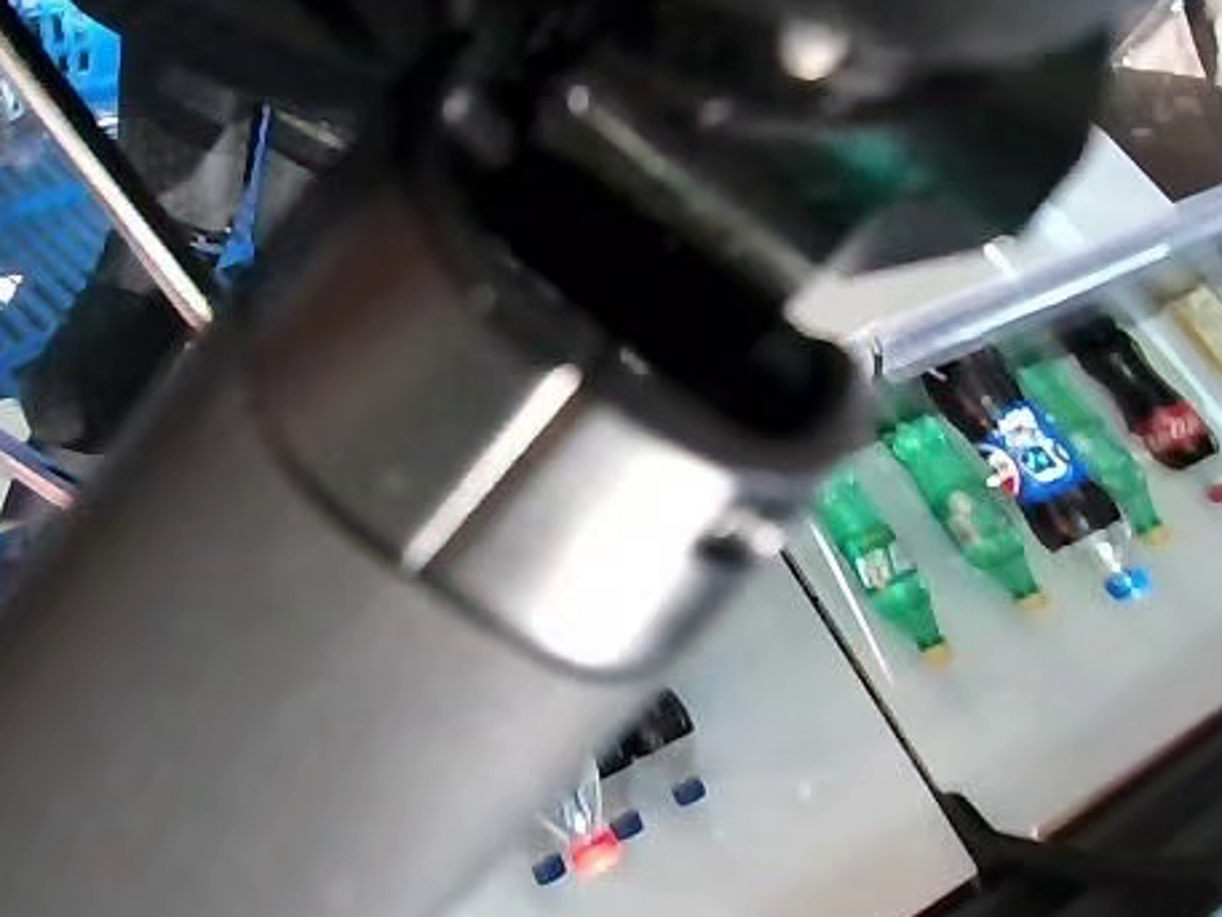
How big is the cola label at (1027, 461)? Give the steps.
True size ≈ 7.2 cm
Edges: (1000, 415), (1049, 498)
Apparent size = √((1049 - 1000)² + (498 - 415)²) = 96 px
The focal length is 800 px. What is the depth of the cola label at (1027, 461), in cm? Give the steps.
Depth = focal length × true size / apparent size = 800 × 7.2 / 96 = 60.0 cm
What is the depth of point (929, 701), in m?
0.775
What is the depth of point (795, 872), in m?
0.699
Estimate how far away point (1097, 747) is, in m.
0.754
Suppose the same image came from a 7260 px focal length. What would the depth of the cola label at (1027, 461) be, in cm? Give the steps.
Depth = focal length × true size / apparent size = 7260 × 7.2 / 96 = 544.5 cm
